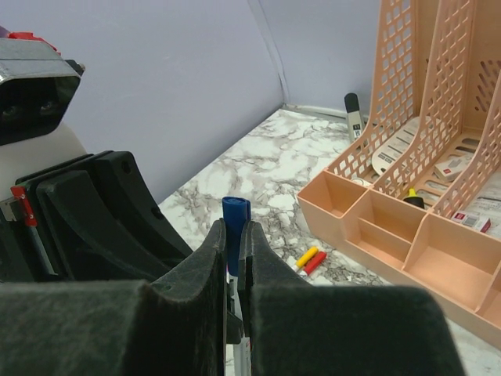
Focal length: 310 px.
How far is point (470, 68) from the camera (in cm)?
45.8
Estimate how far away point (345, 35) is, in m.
0.596
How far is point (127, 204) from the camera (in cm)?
17.3
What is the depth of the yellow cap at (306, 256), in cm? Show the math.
True size ≈ 4.4 cm
Edge pixels: (296, 267), (317, 247)
Size in pixels = √((317 - 296)² + (267 - 247)²) = 29 px
Distance from the camera = focal length × true size / size in pixels = 310 × 4.4 / 29 = 47.0 cm
